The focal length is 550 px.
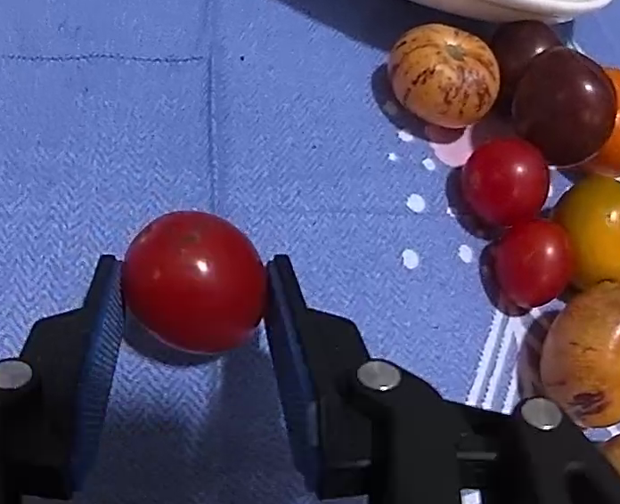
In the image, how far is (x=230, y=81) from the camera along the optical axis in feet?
0.567

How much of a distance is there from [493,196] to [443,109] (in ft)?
0.111

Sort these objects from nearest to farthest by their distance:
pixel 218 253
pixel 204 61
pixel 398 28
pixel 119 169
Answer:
1. pixel 218 253
2. pixel 119 169
3. pixel 204 61
4. pixel 398 28

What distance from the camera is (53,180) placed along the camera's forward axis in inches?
5.46

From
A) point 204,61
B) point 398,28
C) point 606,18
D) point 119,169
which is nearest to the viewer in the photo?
point 119,169

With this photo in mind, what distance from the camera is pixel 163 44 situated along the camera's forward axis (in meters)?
0.170

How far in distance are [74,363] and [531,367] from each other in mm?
142

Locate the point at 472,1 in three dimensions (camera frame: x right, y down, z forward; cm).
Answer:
(6.4, -8.7, 18.1)

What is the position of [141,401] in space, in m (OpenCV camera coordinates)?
(-0.039, 0.037, 0.125)

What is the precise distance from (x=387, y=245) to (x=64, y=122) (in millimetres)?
104

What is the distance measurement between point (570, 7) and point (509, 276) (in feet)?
0.367

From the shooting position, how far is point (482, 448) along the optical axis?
7.8cm

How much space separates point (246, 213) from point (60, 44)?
0.278 feet

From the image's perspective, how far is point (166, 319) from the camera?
109 millimetres

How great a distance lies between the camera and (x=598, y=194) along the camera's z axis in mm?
166

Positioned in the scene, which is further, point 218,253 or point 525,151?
point 525,151

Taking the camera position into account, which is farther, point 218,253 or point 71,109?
point 71,109

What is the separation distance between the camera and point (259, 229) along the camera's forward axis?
155 mm

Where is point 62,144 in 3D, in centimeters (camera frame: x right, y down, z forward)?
(-7.1, -3.0, 14.4)

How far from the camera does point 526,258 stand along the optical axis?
6.26 inches

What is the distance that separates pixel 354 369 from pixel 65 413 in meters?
0.044

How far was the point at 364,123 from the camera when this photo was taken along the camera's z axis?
0.185 meters

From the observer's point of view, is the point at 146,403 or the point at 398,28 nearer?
the point at 146,403
